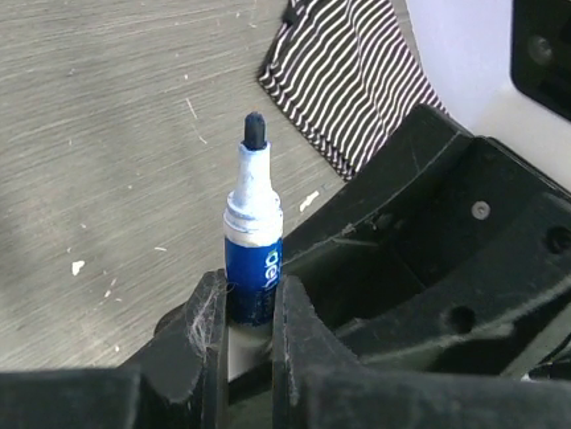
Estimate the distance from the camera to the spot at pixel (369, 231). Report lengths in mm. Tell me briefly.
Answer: Approximately 172 millimetres.
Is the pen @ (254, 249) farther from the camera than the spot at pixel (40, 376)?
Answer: Yep
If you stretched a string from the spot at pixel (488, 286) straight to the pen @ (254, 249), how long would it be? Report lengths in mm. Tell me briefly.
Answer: roughly 65 millimetres
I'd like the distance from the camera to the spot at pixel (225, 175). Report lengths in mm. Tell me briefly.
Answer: 425 millimetres.
